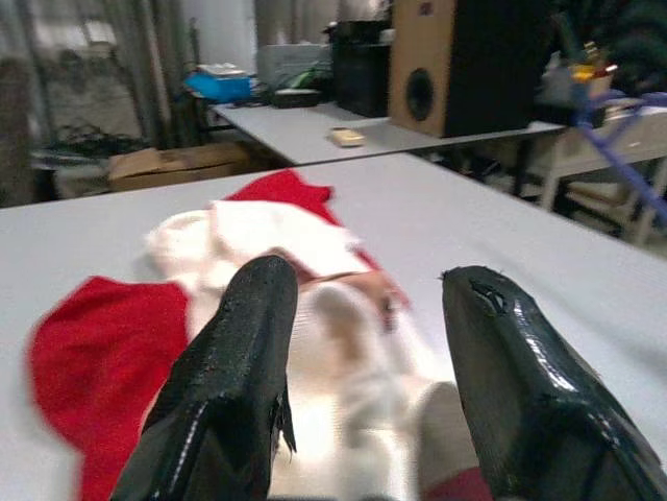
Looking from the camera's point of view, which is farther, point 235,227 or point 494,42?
point 494,42

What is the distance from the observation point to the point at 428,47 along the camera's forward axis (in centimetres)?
88.9

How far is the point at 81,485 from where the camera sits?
0.244 metres

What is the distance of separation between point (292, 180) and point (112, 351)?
40.2 centimetres

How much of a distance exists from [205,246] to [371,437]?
329 millimetres

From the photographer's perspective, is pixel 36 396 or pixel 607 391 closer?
pixel 607 391

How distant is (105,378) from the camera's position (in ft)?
0.960

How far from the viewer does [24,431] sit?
29.0 centimetres

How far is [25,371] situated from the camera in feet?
1.110

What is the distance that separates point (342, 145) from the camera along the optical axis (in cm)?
88.8

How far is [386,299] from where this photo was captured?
0.282 metres

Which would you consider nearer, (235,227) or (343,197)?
(235,227)

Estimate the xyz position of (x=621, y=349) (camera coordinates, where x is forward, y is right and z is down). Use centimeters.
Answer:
(33.6, 22.9, 7.4)

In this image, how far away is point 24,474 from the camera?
0.262 m

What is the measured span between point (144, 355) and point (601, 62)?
1.235 m

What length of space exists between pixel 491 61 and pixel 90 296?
2.826 feet

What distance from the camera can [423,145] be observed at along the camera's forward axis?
88.0cm

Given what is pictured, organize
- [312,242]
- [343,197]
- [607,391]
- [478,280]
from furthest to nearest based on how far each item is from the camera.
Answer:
1. [343,197]
2. [312,242]
3. [478,280]
4. [607,391]

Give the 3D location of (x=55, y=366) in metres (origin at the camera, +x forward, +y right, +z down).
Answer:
(0.303, -0.202, 0.080)

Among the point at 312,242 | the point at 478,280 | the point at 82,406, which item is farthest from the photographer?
the point at 312,242

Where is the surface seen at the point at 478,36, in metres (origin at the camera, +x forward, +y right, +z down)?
(0.835, 0.287, -0.440)

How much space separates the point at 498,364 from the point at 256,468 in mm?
42
